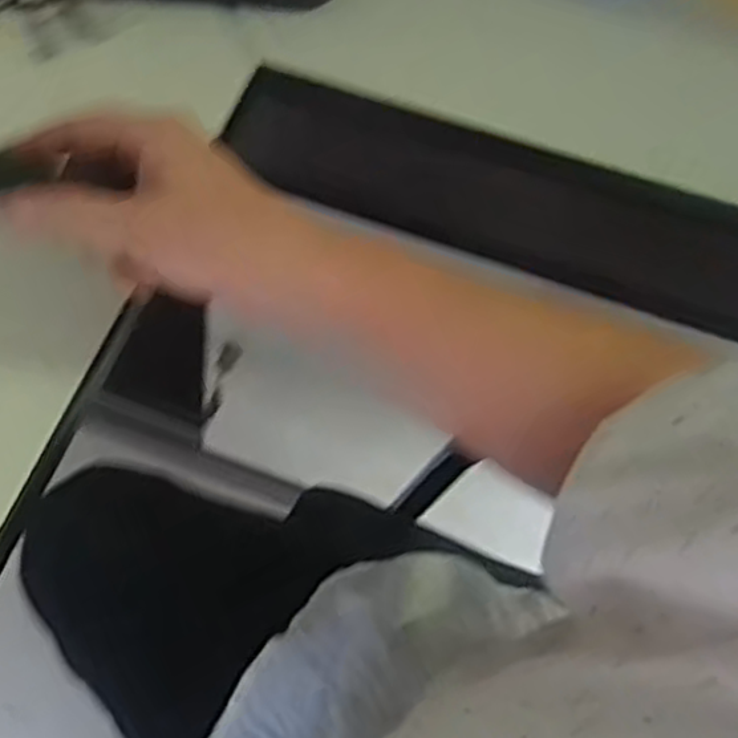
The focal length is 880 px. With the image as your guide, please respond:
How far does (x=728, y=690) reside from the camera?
0.777 ft

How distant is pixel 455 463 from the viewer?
2.267ft

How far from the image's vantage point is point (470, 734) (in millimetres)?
280

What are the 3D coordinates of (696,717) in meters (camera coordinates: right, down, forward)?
(0.075, 0.080, 0.238)

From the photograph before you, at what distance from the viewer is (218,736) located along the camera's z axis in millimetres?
537

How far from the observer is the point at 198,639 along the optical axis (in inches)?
25.41

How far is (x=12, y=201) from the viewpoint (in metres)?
0.30

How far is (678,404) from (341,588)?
0.921ft

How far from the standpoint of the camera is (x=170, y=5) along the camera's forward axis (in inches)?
18.82

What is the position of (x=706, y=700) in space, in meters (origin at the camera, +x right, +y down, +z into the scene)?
(0.078, 0.076, 0.239)

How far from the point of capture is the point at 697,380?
0.32m

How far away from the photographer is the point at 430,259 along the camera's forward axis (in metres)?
0.64

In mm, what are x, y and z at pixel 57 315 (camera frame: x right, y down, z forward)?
(-157, -28, 425)
